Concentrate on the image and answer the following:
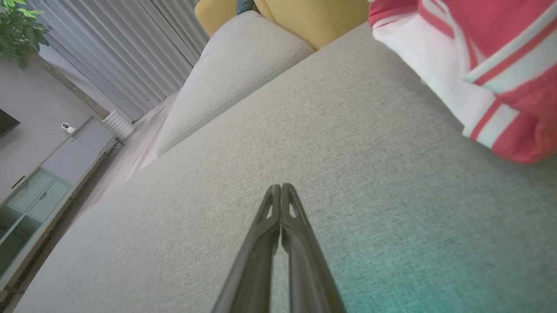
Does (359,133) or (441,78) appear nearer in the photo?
(441,78)

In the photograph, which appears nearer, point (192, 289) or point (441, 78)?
point (441, 78)

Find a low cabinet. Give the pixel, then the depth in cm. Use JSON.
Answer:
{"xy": [44, 174], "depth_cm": 183.2}

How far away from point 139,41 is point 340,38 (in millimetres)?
3776

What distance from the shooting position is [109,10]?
2.696 m

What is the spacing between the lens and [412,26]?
14.5 cm

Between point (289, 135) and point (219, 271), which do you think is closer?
point (219, 271)

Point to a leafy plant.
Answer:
(19, 26)

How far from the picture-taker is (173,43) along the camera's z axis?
309.5 cm

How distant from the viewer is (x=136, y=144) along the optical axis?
2.478m

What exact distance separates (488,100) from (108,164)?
11.151ft

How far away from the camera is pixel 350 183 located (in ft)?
0.474

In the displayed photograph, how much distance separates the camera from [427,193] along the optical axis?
0.118m

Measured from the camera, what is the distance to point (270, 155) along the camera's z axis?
203 millimetres

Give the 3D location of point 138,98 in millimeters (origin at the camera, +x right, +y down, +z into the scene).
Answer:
(-2293, -1229, 3452)

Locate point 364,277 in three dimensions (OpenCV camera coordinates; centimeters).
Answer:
(4.5, 5.4, 11.1)

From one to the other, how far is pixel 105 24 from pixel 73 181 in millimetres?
2242

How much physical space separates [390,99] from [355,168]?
0.071 m

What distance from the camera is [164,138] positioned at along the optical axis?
2.057 feet
